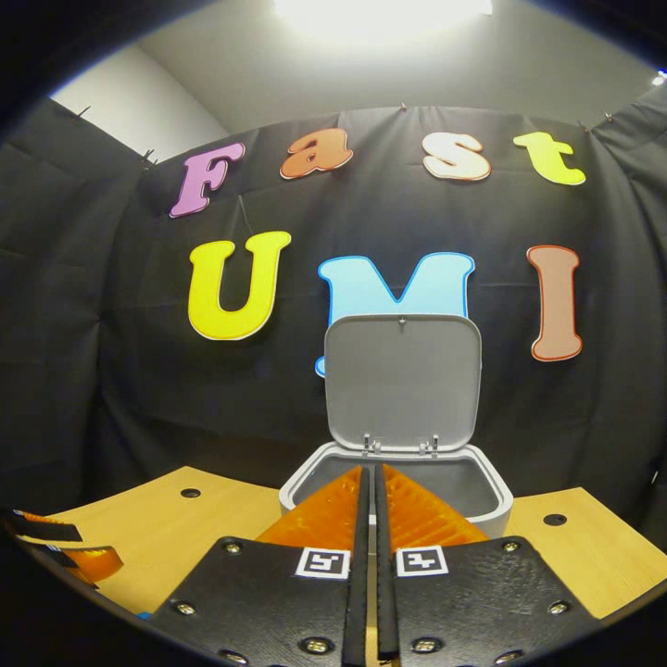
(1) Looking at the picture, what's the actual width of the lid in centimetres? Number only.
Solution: 19.1
